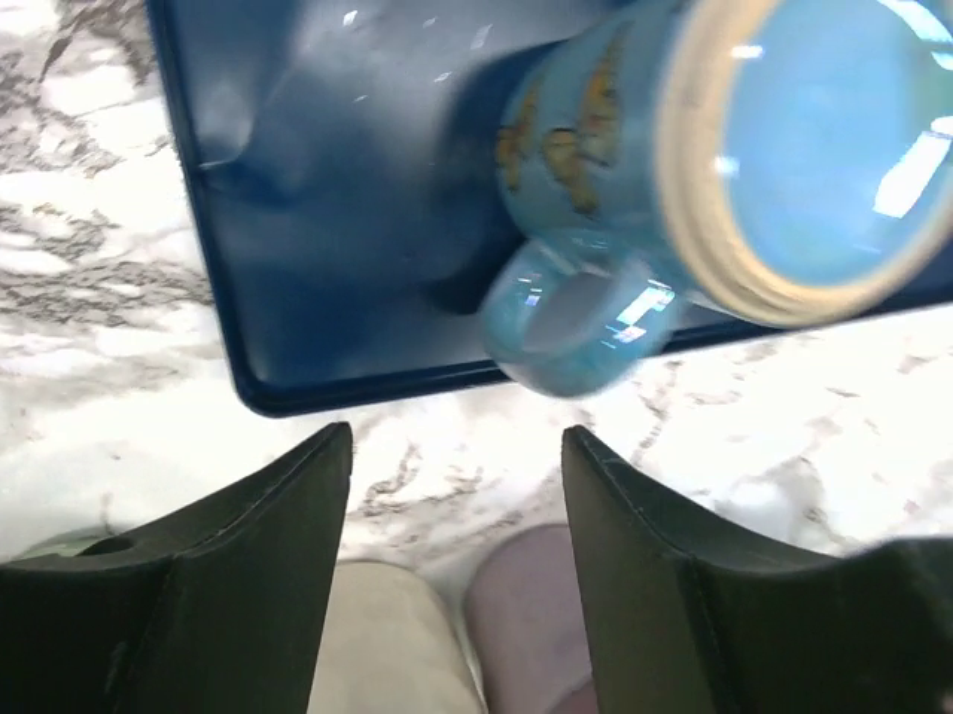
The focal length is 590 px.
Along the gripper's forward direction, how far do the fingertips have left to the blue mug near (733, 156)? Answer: The blue mug near (733, 156): 2.4 cm.
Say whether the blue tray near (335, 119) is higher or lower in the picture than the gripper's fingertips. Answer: In the picture, the blue tray near (335, 119) appears higher than the gripper's fingertips.
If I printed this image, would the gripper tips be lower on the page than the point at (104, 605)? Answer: No.
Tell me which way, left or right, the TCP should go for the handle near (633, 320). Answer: Right, as far as I can tell.
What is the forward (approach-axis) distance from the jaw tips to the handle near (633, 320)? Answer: 1.6 cm from the fingertips.
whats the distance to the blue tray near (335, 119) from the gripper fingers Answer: I'd put it at 12.0 cm.
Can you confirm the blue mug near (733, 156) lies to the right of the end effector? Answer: Yes.
